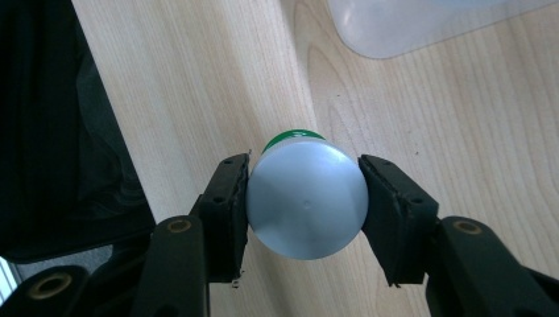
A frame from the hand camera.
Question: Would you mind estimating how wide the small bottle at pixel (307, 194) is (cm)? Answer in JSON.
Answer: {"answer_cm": 3.8}

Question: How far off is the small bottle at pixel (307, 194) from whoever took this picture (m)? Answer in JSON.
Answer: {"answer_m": 0.087}

